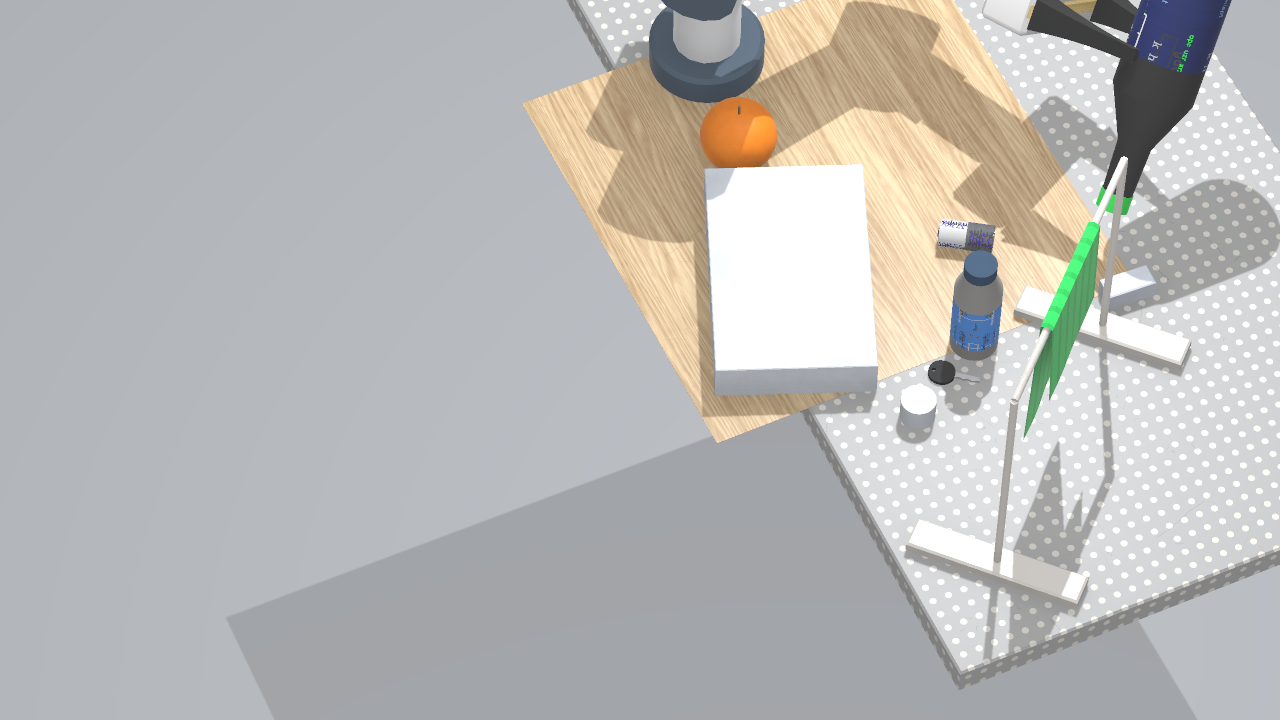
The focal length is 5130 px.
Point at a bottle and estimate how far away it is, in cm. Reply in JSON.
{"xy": [1160, 79], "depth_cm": 456.3}
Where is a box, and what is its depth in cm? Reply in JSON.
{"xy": [790, 280], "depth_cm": 463.7}
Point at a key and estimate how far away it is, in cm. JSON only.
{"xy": [947, 373], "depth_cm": 462.4}
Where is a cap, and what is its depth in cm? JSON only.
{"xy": [918, 407], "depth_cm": 457.6}
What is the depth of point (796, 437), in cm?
573.0
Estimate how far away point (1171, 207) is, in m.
4.736
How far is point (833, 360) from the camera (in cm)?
458.6
